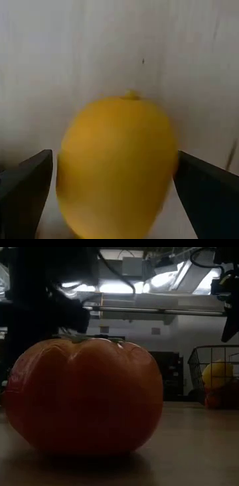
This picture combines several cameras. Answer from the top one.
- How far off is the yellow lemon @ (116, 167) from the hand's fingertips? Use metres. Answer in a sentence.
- It's 0.024 metres.
